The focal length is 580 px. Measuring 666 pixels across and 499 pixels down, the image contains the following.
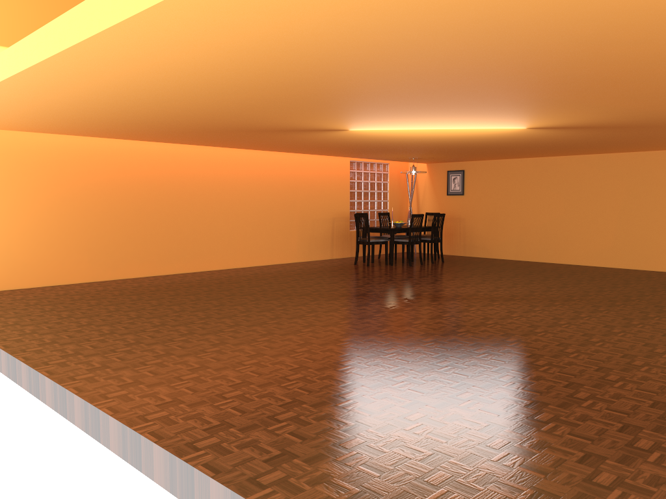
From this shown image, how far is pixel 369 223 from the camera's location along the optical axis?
10615 millimetres

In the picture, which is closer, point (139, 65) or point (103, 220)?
point (139, 65)

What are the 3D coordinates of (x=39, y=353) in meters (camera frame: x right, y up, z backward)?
(-1.91, -0.67, -3.75)

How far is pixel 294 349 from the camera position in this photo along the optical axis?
384 centimetres

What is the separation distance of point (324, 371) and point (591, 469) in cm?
158

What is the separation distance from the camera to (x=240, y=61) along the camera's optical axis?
301 cm

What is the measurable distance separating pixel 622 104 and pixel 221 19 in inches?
131

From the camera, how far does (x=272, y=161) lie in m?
8.92

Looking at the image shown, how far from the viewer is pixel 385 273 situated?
791cm

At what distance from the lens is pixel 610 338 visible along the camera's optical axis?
4159 mm

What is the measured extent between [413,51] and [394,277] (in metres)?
4.91

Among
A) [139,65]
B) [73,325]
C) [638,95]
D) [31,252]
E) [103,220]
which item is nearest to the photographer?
[139,65]

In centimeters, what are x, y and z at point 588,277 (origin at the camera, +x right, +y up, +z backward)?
(334, -37, -754)

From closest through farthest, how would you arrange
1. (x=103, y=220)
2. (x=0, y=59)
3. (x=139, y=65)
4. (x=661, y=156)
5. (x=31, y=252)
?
1. (x=139, y=65)
2. (x=0, y=59)
3. (x=31, y=252)
4. (x=103, y=220)
5. (x=661, y=156)

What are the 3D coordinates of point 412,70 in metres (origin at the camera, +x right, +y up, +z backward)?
(0.44, 1.00, -3.22)

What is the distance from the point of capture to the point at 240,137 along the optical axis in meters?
6.56

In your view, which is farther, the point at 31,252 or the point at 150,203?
the point at 150,203

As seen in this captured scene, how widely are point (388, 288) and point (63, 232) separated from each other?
152 inches

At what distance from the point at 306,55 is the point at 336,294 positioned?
3592 millimetres

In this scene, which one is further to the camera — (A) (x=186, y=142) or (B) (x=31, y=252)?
(A) (x=186, y=142)

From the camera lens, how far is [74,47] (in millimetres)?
2739

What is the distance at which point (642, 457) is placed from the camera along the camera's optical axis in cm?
223

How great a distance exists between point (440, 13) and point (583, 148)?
636 centimetres
